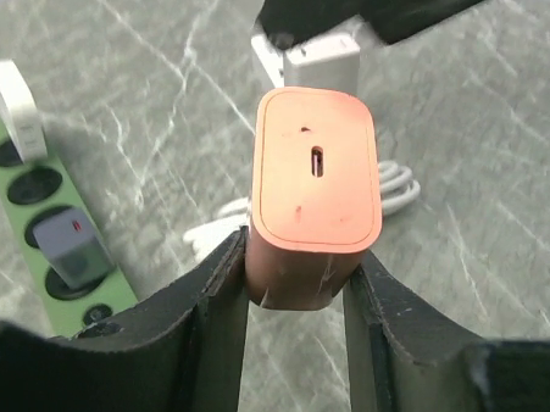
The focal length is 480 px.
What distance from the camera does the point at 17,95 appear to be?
326 mm

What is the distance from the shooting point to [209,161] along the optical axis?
0.400 m

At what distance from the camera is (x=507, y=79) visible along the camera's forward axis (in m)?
0.458

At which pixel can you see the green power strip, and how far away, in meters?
(5, 176), 0.360 meters

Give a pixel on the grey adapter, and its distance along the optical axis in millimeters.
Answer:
(67, 248), 269 millimeters

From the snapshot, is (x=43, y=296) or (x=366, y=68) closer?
(x=43, y=296)

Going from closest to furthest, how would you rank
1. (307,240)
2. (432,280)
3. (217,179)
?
(307,240)
(432,280)
(217,179)

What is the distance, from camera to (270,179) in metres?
0.100

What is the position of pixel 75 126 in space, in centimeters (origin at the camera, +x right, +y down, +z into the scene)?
(-17.7, -7.1, 43.9)

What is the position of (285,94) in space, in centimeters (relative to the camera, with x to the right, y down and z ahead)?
(0.3, -2.6, 11.2)

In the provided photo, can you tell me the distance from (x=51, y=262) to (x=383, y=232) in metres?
0.213

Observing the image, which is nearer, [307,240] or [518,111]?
[307,240]

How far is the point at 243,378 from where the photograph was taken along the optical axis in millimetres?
49

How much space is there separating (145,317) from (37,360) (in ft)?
0.161

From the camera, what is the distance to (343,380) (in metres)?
0.032

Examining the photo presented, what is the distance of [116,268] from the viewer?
30.2 centimetres

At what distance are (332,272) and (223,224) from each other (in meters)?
0.204

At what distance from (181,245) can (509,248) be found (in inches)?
9.21

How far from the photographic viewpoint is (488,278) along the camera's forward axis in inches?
12.37
